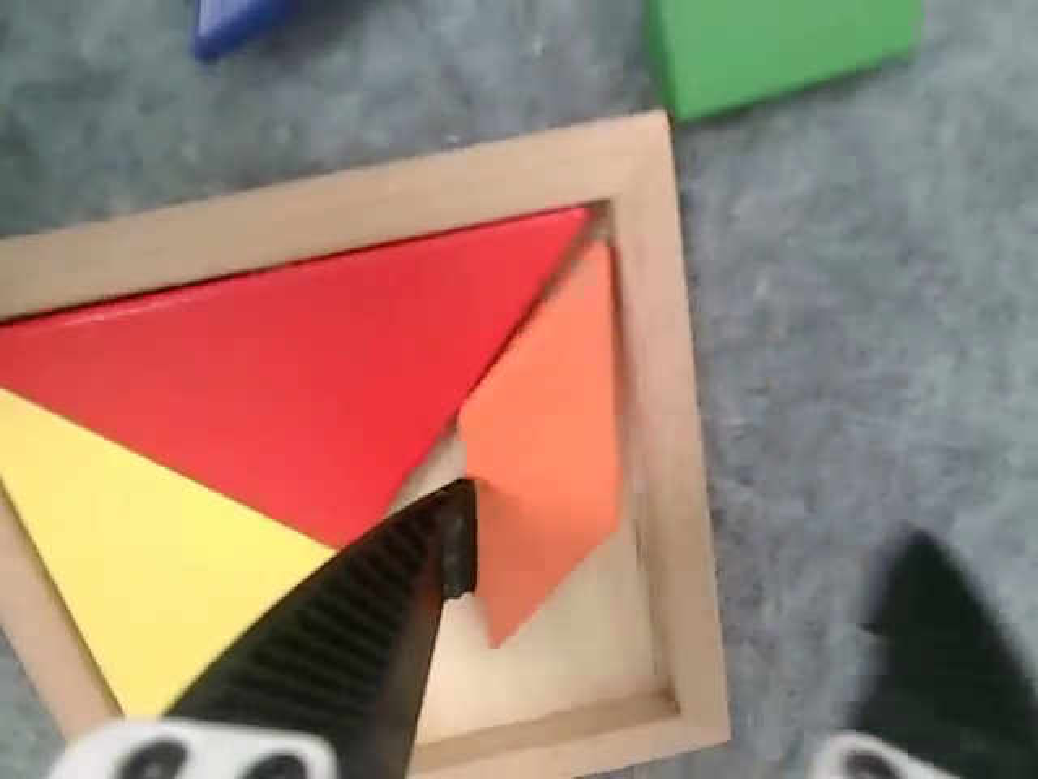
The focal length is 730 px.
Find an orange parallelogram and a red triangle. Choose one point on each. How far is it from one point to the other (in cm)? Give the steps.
Orange parallelogram: pixel (553, 455), depth: about 13.4 cm
Red triangle: pixel (294, 356), depth: about 12.2 cm
Gap across the image: about 4.7 cm
Depth gap = 13.4 - 12.2 = 1.2 cm
Total distance = sqrt(gap across the image^2 + depth gap^2) = sqrt(4.7^2 + 1.2^2) = 4.9 cm
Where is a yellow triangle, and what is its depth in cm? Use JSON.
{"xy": [146, 554], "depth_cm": 13.4}
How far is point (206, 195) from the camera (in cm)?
11.7
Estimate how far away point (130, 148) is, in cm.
11.4
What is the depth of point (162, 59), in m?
0.110
